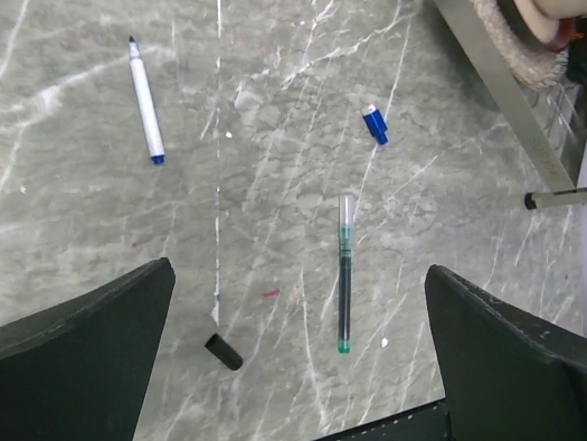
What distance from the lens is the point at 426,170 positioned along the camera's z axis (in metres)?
0.47

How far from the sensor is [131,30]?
0.31 meters

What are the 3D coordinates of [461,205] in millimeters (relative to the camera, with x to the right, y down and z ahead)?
(194, -17, 495)

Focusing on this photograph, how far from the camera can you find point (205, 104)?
33.5cm

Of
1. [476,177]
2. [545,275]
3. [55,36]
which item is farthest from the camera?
[545,275]

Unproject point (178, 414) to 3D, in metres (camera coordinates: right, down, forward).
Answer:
(-0.082, 0.138, 0.315)

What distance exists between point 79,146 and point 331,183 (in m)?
0.20

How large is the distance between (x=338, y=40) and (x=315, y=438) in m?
0.36

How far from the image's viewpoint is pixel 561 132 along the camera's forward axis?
56.5 cm

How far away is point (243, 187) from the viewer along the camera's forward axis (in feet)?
1.14

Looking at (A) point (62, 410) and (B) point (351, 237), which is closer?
(A) point (62, 410)

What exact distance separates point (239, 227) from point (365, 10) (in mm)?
253

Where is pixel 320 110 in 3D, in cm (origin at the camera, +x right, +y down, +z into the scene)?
(2.4, -9.9, 39.2)

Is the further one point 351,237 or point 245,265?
point 351,237

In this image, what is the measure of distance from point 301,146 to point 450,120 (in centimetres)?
21.0

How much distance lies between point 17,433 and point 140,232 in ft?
0.78

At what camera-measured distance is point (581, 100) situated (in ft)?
1.92

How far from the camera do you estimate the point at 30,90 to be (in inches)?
10.81

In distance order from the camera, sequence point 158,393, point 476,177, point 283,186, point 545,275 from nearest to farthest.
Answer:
point 158,393, point 283,186, point 476,177, point 545,275

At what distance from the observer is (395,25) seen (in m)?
0.45

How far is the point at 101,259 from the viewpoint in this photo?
0.958 ft

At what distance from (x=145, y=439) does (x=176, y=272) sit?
0.12 m

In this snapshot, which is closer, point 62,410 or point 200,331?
point 62,410
